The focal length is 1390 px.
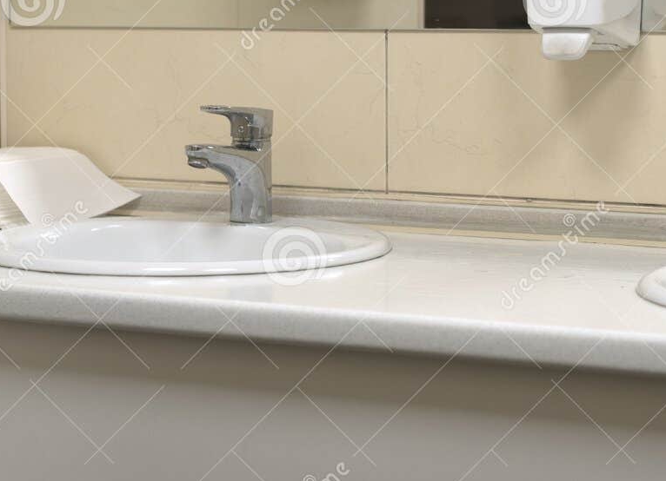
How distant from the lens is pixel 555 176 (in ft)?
5.57

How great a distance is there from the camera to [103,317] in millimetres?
1410

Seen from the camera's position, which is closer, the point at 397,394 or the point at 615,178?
the point at 397,394

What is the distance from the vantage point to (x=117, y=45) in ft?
6.50

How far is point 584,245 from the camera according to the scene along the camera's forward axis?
5.44 feet

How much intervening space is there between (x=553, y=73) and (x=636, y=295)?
43cm

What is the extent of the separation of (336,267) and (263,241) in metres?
0.24

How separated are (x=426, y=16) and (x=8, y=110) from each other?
682 millimetres

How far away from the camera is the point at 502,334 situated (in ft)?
4.04

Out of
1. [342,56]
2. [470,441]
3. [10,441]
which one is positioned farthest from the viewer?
[342,56]

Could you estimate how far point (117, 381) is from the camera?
4.78 ft

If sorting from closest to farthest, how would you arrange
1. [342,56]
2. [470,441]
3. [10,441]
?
[470,441] → [10,441] → [342,56]

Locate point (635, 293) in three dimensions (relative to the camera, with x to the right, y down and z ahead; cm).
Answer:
(30, 5, 135)

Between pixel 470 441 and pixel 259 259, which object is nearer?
pixel 470 441

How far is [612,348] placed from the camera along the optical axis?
119 cm

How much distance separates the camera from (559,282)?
142 centimetres

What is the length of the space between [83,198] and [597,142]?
0.71 meters

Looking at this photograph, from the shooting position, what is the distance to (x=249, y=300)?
53.0 inches

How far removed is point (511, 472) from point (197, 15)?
90cm

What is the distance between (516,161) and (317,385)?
0.50 m

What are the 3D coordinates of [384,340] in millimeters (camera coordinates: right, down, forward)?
(48, 91, 1279)

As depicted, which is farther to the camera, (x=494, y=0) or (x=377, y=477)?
(x=494, y=0)

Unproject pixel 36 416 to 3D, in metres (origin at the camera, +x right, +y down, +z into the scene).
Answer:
(-0.31, 0.18, 1.51)
